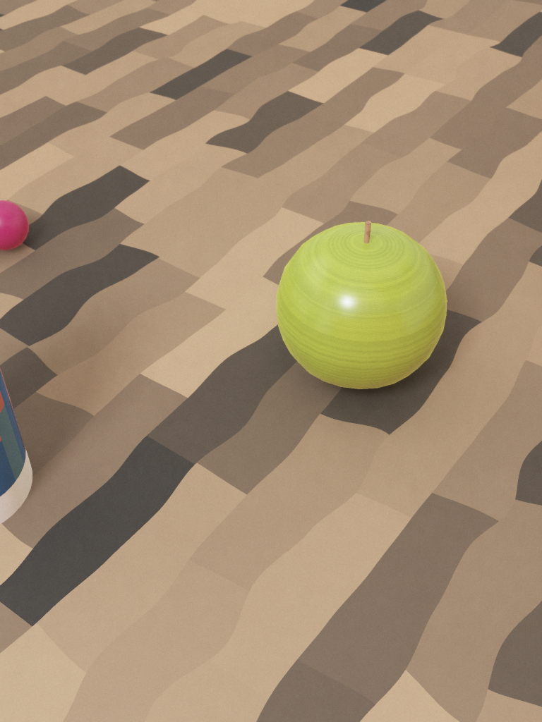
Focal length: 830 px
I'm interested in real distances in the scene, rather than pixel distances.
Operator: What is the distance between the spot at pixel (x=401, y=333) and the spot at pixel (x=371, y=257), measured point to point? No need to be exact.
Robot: 4cm.
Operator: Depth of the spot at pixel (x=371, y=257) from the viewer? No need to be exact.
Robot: 36cm.
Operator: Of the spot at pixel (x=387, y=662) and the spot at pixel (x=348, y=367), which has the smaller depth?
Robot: The spot at pixel (x=387, y=662).
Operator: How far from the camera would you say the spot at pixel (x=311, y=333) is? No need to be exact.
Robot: 36cm.
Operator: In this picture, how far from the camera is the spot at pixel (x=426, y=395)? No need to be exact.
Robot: 40cm.
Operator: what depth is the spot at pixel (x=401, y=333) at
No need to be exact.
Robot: 35cm.
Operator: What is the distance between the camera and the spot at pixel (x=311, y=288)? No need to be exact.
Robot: 36cm.
